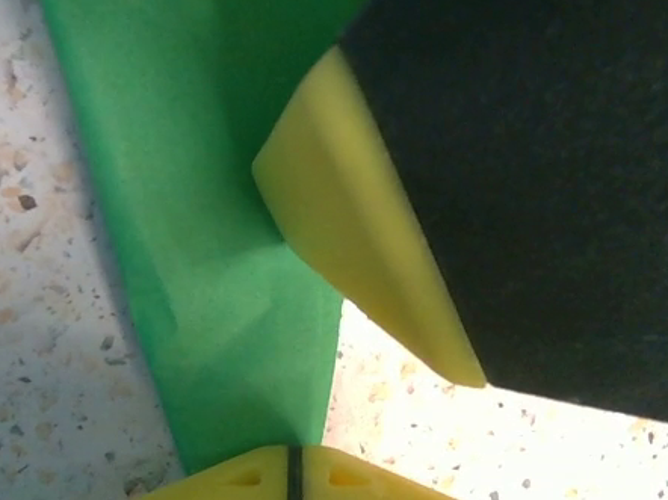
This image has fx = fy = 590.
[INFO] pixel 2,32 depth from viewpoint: 7.2cm
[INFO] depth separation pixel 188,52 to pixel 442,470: 2.6cm
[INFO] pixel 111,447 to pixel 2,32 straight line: 5.8cm
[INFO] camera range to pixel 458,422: 10.5cm
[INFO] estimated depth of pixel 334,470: 8.0cm
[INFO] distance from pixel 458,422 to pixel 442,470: 0.9cm
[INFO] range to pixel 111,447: 8.2cm
